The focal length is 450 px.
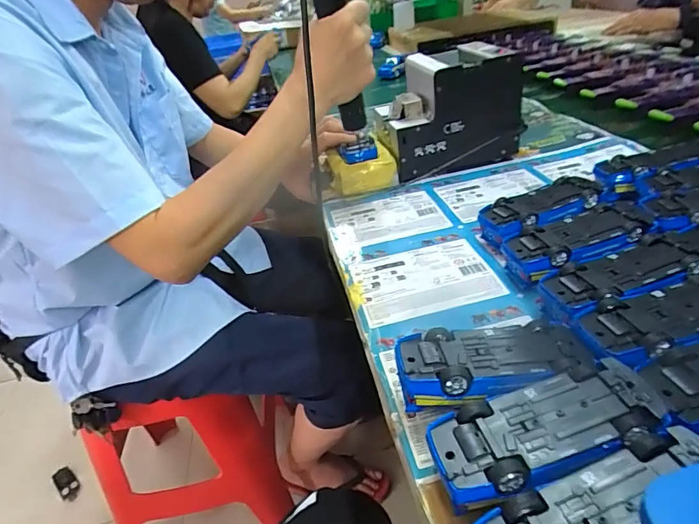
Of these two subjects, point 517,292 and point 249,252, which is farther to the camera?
point 249,252

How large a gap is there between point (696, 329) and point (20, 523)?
1.406 m

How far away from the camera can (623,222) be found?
41.1cm

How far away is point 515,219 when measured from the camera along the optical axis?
1.494 ft

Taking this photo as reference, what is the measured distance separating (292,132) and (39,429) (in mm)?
1221

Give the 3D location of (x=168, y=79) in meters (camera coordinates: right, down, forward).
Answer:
(-0.320, -0.323, 0.805)

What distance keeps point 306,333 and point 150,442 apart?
74.8cm

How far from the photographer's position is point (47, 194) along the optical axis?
1.539 feet

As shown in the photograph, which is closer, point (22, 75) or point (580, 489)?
point (580, 489)

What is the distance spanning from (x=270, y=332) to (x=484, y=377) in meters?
0.457

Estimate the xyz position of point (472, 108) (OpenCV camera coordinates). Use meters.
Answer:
(0.169, -0.211, 0.625)

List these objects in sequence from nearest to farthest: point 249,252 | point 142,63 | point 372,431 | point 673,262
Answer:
1. point 673,262
2. point 142,63
3. point 249,252
4. point 372,431

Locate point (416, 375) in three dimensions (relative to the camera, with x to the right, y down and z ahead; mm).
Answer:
(44, 74, 298)

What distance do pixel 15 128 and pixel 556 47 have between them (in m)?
1.200

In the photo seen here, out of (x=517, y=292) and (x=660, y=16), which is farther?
(x=660, y=16)

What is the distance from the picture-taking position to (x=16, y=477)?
3.793ft

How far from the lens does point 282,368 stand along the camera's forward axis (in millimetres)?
684

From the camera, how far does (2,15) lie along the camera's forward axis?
17.79 inches

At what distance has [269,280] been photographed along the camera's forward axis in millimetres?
881

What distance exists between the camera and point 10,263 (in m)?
0.594

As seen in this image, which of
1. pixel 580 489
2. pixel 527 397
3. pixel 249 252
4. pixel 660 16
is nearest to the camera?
pixel 580 489

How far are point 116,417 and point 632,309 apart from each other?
2.404 feet

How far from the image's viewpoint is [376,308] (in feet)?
1.423
